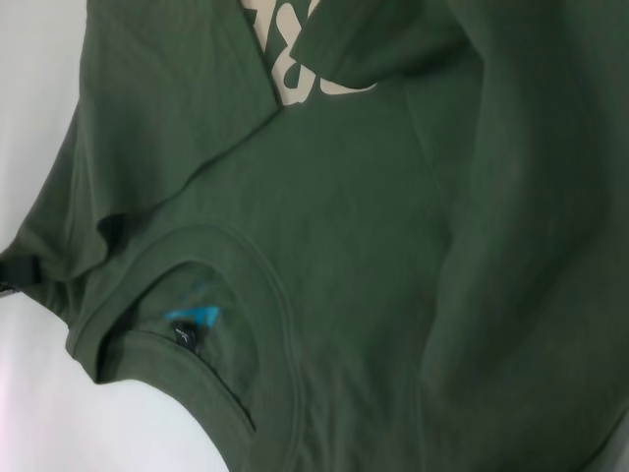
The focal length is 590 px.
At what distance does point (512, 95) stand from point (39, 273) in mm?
329

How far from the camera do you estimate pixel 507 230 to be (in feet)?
0.636

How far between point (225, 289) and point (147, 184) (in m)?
0.089

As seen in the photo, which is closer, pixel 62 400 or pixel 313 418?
pixel 313 418

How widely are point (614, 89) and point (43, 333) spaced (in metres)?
0.413

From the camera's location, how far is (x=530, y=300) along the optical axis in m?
0.189

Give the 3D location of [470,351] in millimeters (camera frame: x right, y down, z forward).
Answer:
(49, 37, 197)

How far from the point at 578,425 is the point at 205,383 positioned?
7.37 inches

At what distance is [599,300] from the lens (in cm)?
17.6

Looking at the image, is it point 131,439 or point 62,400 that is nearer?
point 131,439

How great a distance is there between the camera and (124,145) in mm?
352

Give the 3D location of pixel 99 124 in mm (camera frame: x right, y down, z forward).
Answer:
(-130, -68, 354)

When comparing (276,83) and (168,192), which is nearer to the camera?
(276,83)

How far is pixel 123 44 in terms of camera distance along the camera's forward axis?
36.8 centimetres

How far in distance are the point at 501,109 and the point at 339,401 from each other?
0.130 metres

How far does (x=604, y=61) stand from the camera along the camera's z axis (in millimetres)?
185

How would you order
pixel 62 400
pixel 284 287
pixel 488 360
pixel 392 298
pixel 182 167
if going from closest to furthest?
1. pixel 488 360
2. pixel 392 298
3. pixel 284 287
4. pixel 182 167
5. pixel 62 400

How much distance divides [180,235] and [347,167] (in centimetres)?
12.0

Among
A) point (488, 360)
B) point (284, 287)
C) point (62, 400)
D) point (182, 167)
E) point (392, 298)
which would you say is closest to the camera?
point (488, 360)

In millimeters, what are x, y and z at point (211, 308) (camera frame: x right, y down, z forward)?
(-56, 36, 307)

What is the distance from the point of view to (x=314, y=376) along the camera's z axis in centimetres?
25.5

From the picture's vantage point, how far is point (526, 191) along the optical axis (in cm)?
19.4

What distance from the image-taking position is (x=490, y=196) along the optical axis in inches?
8.09
